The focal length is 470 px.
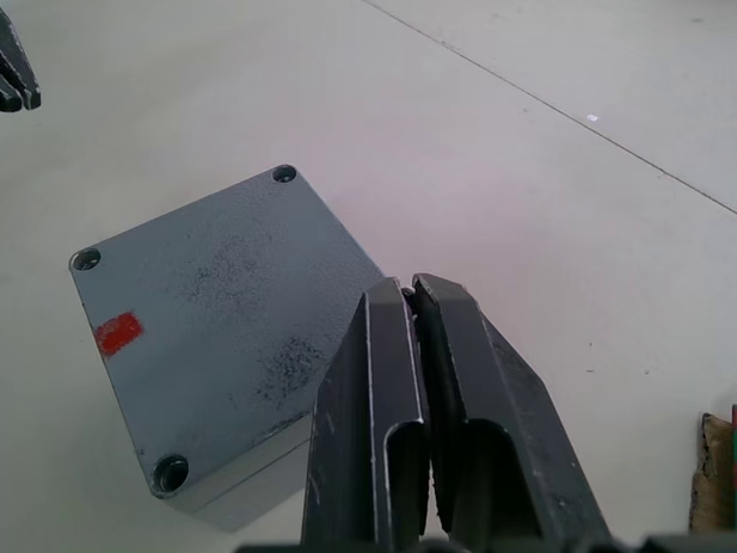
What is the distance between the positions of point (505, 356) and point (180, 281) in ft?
0.296

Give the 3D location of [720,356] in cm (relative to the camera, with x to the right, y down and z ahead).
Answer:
(12.5, 2.8, 16.6)

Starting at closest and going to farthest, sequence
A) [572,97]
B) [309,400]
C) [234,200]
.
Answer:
1. [309,400]
2. [234,200]
3. [572,97]

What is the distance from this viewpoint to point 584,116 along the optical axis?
0.252 meters

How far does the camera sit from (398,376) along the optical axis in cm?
6.5

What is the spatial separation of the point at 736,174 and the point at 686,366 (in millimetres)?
116

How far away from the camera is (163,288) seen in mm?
124

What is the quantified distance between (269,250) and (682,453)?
142 mm

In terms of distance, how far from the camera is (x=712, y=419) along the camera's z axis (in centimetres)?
15.2

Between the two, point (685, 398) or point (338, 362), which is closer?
point (338, 362)

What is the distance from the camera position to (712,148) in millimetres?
233

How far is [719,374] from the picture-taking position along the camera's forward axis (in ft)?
0.531

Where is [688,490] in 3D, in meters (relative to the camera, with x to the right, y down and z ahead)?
(0.097, 0.064, 0.141)

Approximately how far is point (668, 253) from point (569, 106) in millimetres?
107

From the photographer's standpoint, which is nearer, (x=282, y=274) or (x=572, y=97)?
(x=282, y=274)

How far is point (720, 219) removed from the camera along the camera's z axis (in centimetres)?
20.5

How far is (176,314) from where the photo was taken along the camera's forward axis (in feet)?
0.389

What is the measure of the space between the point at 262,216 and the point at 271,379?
0.172ft

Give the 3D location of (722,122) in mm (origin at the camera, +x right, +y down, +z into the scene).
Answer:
(186, -81, 246)

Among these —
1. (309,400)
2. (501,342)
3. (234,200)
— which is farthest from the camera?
(234,200)

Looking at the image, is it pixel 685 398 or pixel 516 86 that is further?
pixel 516 86

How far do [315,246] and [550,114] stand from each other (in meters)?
0.186

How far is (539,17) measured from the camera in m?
0.322
